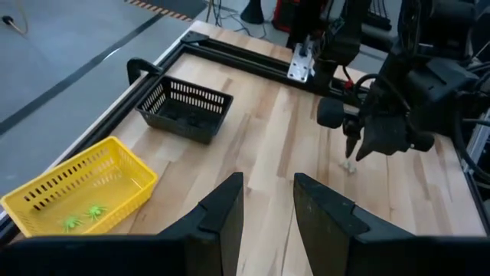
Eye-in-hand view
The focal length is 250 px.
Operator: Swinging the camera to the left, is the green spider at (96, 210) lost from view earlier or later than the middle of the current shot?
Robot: Later
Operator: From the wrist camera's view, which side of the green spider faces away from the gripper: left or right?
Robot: Left
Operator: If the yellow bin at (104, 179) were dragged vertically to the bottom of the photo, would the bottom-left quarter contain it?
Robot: Yes
